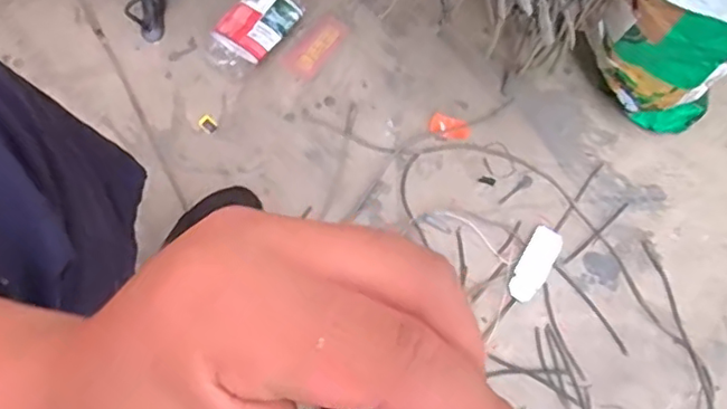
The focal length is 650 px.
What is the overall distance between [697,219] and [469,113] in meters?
0.31

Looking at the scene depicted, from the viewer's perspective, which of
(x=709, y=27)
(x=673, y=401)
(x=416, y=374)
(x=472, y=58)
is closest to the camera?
(x=416, y=374)

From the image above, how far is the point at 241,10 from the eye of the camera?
809 mm

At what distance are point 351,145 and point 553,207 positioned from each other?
257mm

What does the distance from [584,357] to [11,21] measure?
822 mm

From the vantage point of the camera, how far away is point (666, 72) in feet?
2.18

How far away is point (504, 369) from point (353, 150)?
315 millimetres

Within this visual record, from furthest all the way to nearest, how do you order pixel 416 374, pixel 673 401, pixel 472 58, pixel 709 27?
pixel 472 58 > pixel 673 401 > pixel 709 27 > pixel 416 374

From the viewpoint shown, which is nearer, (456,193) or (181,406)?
(181,406)

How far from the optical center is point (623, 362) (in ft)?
2.46

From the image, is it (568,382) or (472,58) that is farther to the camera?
(472,58)

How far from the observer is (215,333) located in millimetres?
125

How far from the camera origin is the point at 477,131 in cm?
80.6

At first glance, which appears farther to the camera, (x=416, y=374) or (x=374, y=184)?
(x=374, y=184)

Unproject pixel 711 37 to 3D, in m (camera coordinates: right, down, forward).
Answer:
(0.316, -0.152, 0.589)

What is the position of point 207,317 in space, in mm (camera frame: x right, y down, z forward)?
(-30, 22, 125)

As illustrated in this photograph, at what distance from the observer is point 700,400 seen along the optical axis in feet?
2.44

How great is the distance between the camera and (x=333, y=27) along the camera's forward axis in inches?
33.01

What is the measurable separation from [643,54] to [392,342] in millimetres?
620

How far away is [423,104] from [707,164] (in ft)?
1.19

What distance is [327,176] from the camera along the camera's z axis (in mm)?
793

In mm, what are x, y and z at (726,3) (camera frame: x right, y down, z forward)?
(452, -250, 807)

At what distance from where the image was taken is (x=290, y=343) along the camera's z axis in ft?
0.41
